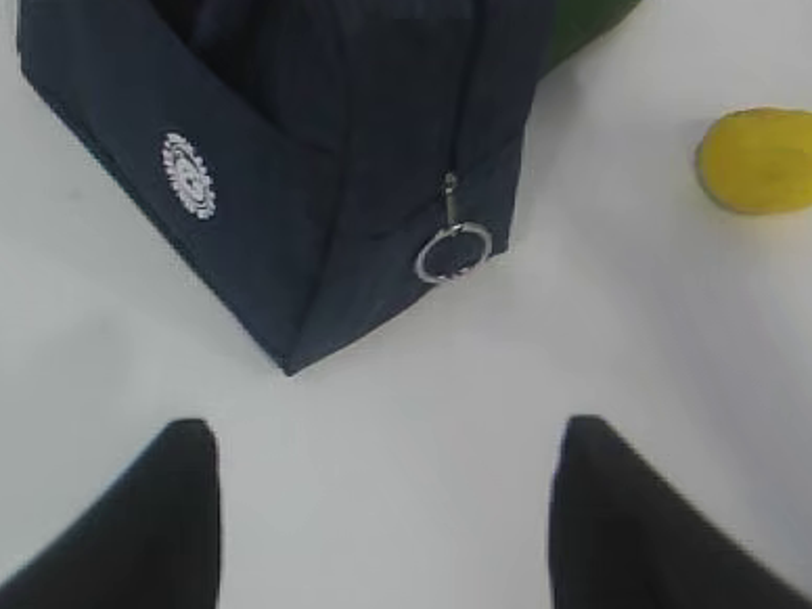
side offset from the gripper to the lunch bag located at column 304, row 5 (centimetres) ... left 1.9
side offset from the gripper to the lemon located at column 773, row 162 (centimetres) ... right 15.3
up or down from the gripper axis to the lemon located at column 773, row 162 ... down
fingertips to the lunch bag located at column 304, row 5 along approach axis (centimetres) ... 13.8
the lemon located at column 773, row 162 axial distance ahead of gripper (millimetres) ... 286
